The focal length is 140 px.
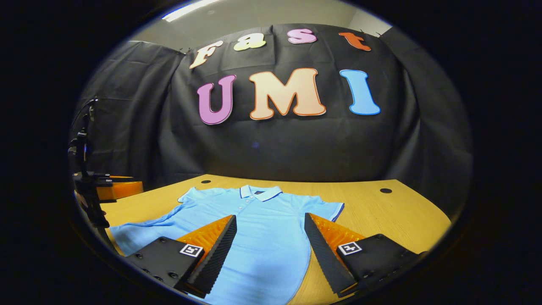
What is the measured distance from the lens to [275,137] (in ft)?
2.11

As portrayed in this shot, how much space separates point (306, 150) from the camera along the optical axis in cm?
61.6

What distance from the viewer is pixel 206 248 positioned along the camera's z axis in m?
0.07

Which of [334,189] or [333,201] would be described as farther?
[334,189]

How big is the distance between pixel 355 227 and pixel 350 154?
417 millimetres

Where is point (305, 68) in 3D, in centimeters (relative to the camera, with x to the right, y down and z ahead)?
(17.8, -51.7, 55.2)

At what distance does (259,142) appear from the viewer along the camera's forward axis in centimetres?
66.7

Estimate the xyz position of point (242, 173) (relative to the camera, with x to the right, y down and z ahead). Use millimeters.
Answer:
(-157, 108, 725)

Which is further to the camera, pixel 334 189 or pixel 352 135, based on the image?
pixel 352 135

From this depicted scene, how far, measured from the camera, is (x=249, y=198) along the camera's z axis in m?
0.46

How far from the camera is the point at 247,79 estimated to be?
0.62 m

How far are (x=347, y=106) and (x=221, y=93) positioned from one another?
26.44 inches

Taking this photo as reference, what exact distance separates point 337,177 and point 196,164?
83.9cm

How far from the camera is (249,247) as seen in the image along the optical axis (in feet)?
0.71

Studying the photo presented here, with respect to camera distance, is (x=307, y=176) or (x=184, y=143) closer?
(x=307, y=176)

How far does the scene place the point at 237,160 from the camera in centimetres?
71.5

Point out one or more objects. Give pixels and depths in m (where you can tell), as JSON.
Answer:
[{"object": "tabletop", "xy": [381, 212]}, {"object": "booth wall", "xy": [296, 144], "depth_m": 0.623}]

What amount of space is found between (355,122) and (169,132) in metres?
1.16
